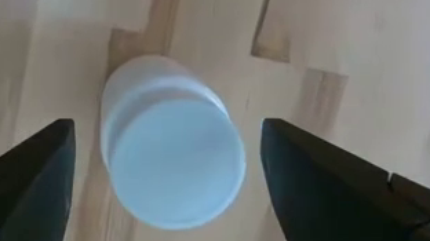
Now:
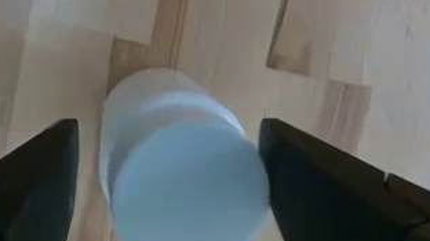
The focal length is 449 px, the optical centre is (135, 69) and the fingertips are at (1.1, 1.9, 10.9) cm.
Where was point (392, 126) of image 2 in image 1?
[365, 111]
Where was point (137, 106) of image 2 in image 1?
[133, 89]
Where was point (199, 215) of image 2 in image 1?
[185, 178]
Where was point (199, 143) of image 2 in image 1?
[184, 119]
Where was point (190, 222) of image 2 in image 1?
[178, 184]
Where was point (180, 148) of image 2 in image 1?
[169, 124]
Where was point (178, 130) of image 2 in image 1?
[169, 109]
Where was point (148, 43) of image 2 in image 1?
[142, 32]
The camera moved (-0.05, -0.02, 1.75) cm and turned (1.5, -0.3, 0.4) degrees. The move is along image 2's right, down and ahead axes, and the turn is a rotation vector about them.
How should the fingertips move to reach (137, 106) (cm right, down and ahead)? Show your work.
In image 1: (133, 89)
Lens distortion: small
Without the rotation = (133, 89) rotated by (-1.5, 0.3, -0.4) degrees = (136, 101)
Disparity in y = 101 - 106 = -5 px, too small to triangulate
Depth ≈ 11.6 cm
Right of the camera = (x - centre x) · depth / focal length = (137 - 135) · 11.6 / 449 = 0.1 cm
Down from the camera = (y - centre y) · depth / focal length = (106 - 69) · 11.6 / 449 = 1.0 cm
From the fingertips = (right, down, depth) - fingertips = (0.1, 1.0, 11.6) - (1.1, 1.9, 10.9) = (-1.0, -0.9, 0.7) cm
Between the fingers? maybe
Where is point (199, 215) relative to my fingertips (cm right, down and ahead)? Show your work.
In image 1: (185, 178)
Lens distortion: small
Without the rotation = (185, 178) rotated by (-1.5, 0.3, -0.4) degrees = (189, 190)
Disparity in y = 190 - 215 = -25 px
Pixels from centre = 190 - 69 = 121 px
Depth = (focal length · move down - pixels from centre · move ahead) / disparity = (449 · (-0.02) - 121 · 1.75) / (-25) = (-8.98 - 211.75) / (-25) = -220.73 / (-25) = 8.8 cm
Right of the camera = (x - centre x) · depth / focal length = (199 - 135) · 8.8 / 449 = 1.3 cm
Down from the camera = (y - centre y) · depth / focal length = (215 - 69) · 8.8 / 449 = 2.9 cm
From the fingertips = (right, down, depth) - fingertips = (1.3, 2.9, 8.8) - (1.1, 1.9, 10.9) = (0.2, 1.0, -2.1) cm
Between the fingers? yes
